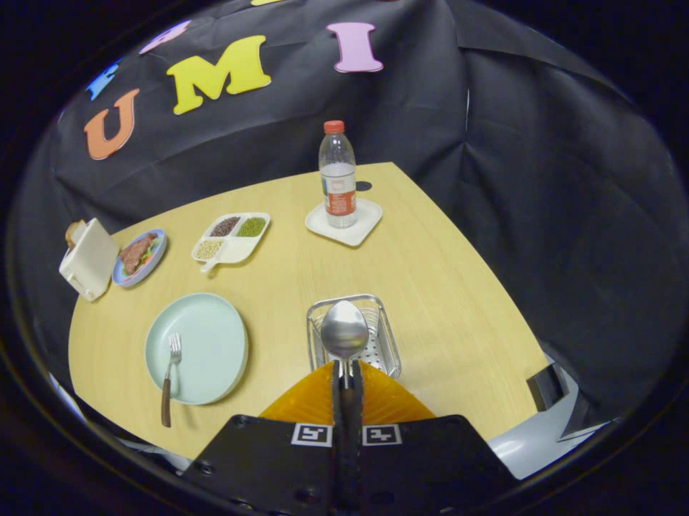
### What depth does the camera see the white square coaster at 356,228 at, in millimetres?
Approx. 439 millimetres.

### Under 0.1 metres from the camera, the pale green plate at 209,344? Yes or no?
No.

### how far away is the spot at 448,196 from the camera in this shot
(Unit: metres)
Approx. 0.954 metres.

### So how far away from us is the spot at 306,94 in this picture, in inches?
Approx. 22.8 inches.

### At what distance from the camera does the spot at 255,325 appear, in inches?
Approx. 11.8 inches.

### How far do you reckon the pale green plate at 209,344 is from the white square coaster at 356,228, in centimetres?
Approx. 34.6 centimetres.

